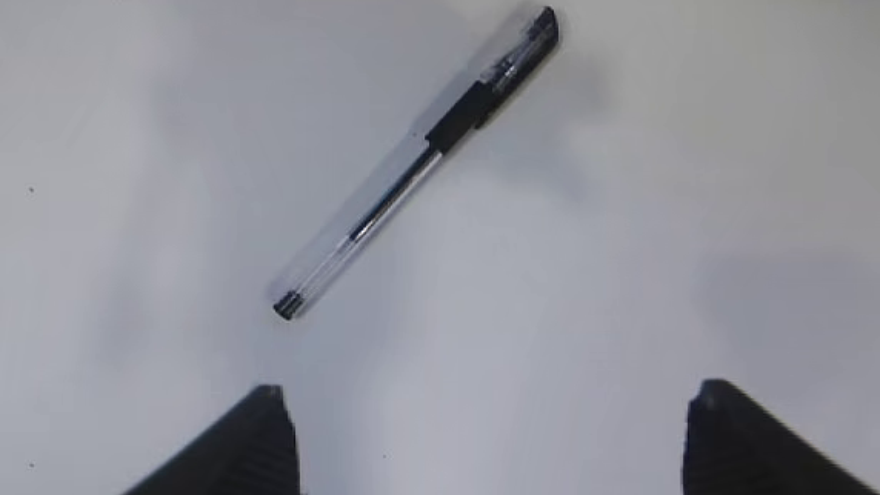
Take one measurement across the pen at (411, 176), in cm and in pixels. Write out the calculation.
Actual span ≈ 14.8 cm
Endpoints: (282, 317), (556, 19)
Apparent span = √((556 − 282)² + (317 − 19)²) = 405 px
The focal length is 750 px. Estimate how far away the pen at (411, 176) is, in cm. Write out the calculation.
Distance = focal length × actual span / apparent span = 750 × 14.8 / 405 = 27.4 cm
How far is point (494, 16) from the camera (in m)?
0.286
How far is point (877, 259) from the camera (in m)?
0.307
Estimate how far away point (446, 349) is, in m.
0.286
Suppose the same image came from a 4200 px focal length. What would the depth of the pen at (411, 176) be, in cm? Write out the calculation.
Distance = focal length × actual span / apparent span = 4200 × 14.8 / 405 = 153.5 cm
